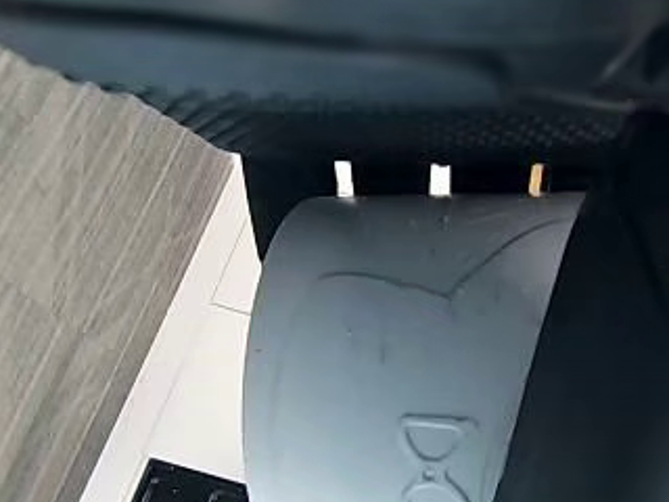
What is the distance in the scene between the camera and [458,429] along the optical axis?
77 millimetres

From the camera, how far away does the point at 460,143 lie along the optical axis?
3.19 inches

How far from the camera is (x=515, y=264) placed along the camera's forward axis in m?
0.083

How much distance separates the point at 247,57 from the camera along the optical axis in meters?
0.057

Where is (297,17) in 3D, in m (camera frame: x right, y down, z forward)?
(-0.002, -0.017, 0.052)

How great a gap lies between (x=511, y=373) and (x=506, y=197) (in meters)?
0.029

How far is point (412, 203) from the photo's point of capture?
0.313ft

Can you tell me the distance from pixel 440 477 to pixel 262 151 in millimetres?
54

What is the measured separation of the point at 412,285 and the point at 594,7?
4.6cm

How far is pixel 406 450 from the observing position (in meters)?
0.079

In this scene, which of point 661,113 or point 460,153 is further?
point 460,153

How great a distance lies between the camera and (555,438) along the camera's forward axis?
5.8 centimetres

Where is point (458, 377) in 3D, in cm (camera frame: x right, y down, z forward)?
(1.6, 1.6, 7.9)

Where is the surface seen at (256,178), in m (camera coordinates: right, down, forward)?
(-0.013, -0.012, 0.113)

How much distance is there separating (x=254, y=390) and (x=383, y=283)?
0.077ft

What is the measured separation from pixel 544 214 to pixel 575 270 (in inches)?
1.19

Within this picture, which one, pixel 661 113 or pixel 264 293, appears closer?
pixel 661 113

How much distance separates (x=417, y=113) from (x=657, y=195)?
0.108ft

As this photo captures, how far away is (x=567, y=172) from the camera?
9.2 centimetres

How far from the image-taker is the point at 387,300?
86 mm
